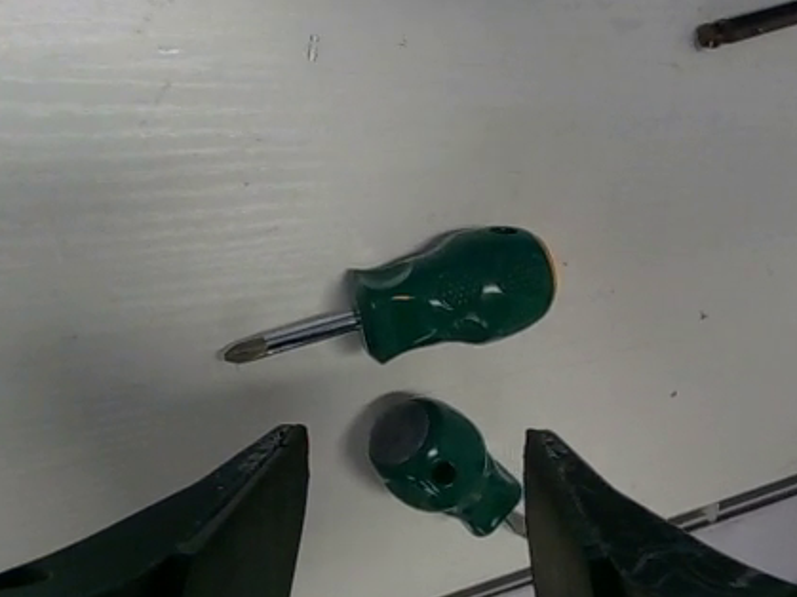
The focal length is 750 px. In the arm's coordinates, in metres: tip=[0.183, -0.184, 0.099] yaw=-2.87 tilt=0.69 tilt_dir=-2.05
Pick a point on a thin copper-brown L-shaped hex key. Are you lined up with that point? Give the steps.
Thin copper-brown L-shaped hex key: pixel (723, 31)
Where the gripper would land if lowered vertically: (279, 315)
Error right in the image ≈ 0.153 m
Error up in the image ≈ 0.078 m
Image right, in the arm's axes = (cos(yaw), sin(yaw)) = (cos(-2.87), sin(-2.87)) = (-0.963, -0.268)
Image up, in the arm's axes = (-sin(yaw), cos(yaw)) = (0.268, -0.963)
Move = error right × image right + error up × image up = 0.153 × (-0.963, -0.268) + 0.078 × (0.268, -0.963) = (-0.126, -0.116) m
Target = tip + move = (0.183, -0.184) + (-0.126, -0.116) = (0.057, -0.300) m
Length of the move = √((-0.126)² + (-0.116)²) = 0.171 m
Lined up (within 0.02 m)? 0.171 ≥ 0.02, so no
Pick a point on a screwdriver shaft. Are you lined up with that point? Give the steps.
Screwdriver shaft: pixel (316, 329)
Where the gripper would land if lowered vertically: (279, 315)
Error right in the image ≈ 0.010 m
Error up in the image ≈ -0.006 m
Image right, in the arm's axes = (cos(yaw), sin(yaw)) = (cos(-2.87), sin(-2.87)) = (-0.963, -0.268)
Image up, in the arm's axes = (-sin(yaw), cos(yaw)) = (0.268, -0.963)
Move = error right × image right + error up × image up = 0.010 × (-0.963, -0.268) + (-0.006) × (0.268, -0.963) = (-0.011, 0.003) m
Target = tip + move = (0.183, -0.184) + (-0.011, 0.003) = (0.172, -0.181) m
Length of the move = √((-0.011)² + 0.003²) = 0.011 m
Lined up (within 0.02 m)? 0.011 < 0.02, so yes
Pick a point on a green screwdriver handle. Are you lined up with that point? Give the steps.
Green screwdriver handle: pixel (482, 286)
Where the gripper would land if lowered vertically: (279, 315)
Error right in the image ≈ 0.050 m
Error up in the image ≈ 0.010 m
Image right, in the arm's axes = (cos(yaw), sin(yaw)) = (cos(-2.87), sin(-2.87)) = (-0.963, -0.268)
Image up, in the arm's axes = (-sin(yaw), cos(yaw)) = (0.268, -0.963)
Move = error right × image right + error up × image up = 0.050 × (-0.963, -0.268) + 0.010 × (0.268, -0.963) = (-0.045, -0.023) m
Target = tip + move = (0.183, -0.184) + (-0.045, -0.023) = (0.138, -0.207) m
Length of the move = √((-0.045)² + (-0.023)²) = 0.051 m
Lined up (within 0.02 m)? 0.051 ≥ 0.02, so no
